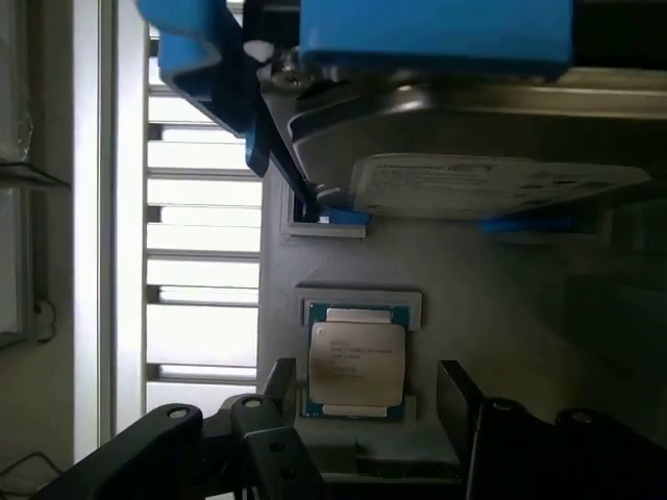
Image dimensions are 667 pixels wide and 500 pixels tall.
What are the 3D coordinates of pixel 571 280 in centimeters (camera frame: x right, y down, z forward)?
(10.9, 1.2, 18.6)

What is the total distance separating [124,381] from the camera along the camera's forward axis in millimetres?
208

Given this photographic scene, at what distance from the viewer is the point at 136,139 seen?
0.202 metres

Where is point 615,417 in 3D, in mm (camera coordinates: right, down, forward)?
(133, 77, 191)

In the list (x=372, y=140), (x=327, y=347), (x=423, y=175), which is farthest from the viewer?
(x=327, y=347)

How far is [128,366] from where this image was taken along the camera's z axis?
207 mm

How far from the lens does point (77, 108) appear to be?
0.652 feet

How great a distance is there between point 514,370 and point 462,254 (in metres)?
0.061

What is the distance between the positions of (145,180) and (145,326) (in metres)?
0.073

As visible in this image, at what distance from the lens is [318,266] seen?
0.192 meters

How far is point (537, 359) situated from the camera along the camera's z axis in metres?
0.192

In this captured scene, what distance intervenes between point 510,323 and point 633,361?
0.054m

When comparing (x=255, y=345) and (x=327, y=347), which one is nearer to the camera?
(x=327, y=347)

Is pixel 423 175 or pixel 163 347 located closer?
pixel 423 175

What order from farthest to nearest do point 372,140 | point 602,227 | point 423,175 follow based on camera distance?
point 602,227, point 423,175, point 372,140

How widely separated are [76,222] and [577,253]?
0.242 m

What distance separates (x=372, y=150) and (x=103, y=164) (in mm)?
183

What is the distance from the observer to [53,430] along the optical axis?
3.497ft

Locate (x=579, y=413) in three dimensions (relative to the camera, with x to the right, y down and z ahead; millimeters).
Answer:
(61, 39, 100)

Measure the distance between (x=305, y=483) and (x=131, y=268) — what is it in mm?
169

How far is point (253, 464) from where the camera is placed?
0.077m

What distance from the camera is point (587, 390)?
0.629 feet

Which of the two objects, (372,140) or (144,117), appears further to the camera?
(144,117)
